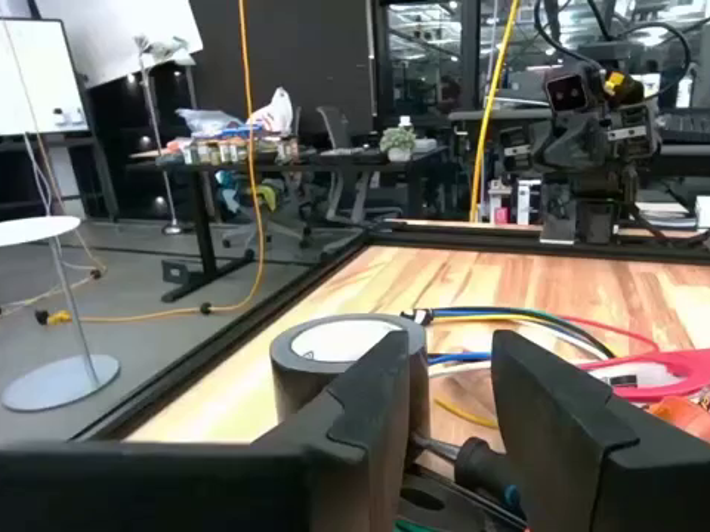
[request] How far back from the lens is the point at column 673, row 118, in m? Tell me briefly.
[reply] The z-distance from the camera to the point at column 673, row 118 is 1.056 metres.
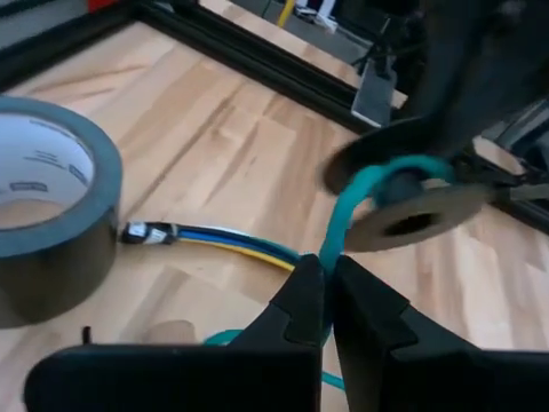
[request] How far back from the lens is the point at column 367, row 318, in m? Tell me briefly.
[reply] The z-distance from the camera to the point at column 367, row 318 is 0.066 metres.
